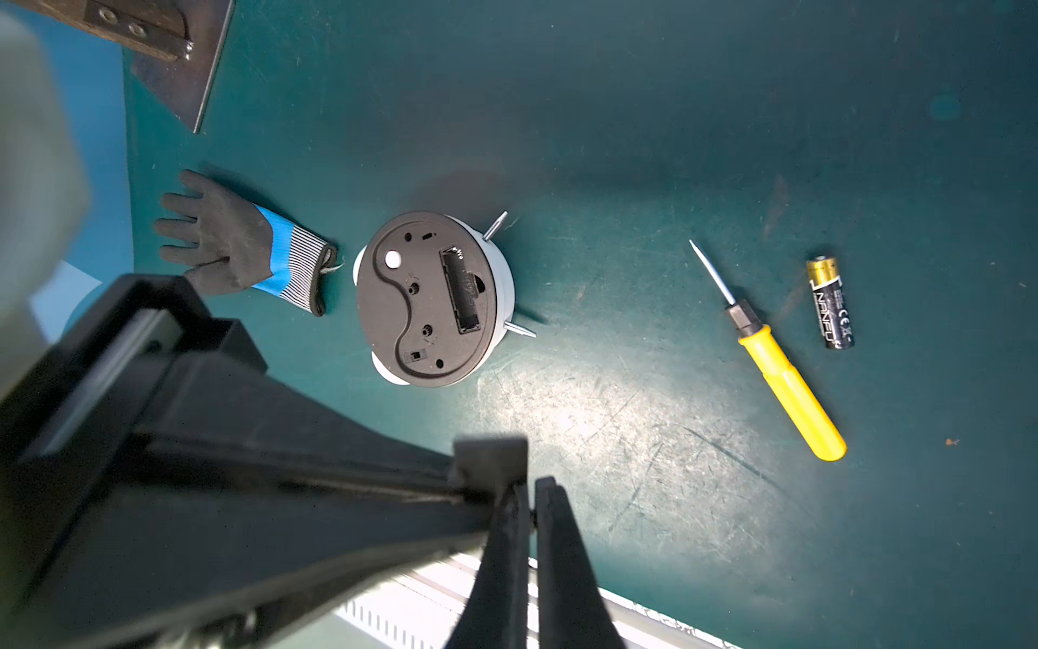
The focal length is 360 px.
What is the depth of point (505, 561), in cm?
7.3
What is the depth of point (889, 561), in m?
0.218
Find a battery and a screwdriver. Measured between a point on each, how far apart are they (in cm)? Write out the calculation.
Battery: pixel (823, 271), depth ≈ 21.1 cm
Screwdriver: pixel (787, 384), depth ≈ 21.7 cm
Gap in the image plane ≈ 6.4 cm
Depth gap = 21.7 − 21.1 = 0.6 cm
Distance = √(gap in the image plane² + depth gap²) = √(6.4² + 0.6²) = 6.4 cm
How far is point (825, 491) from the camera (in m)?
0.227
